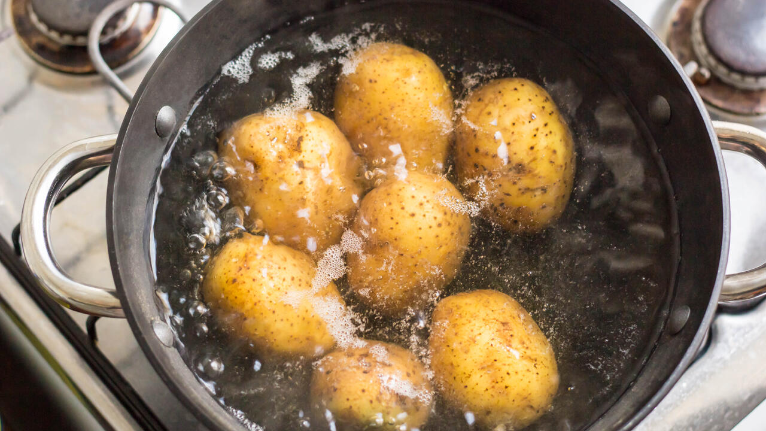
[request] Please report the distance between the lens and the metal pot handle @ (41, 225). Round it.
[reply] 31 centimetres
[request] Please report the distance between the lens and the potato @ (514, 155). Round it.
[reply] 36 centimetres
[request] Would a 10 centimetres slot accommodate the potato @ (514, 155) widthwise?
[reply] Yes
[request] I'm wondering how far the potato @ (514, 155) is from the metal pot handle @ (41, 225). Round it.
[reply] 22 centimetres
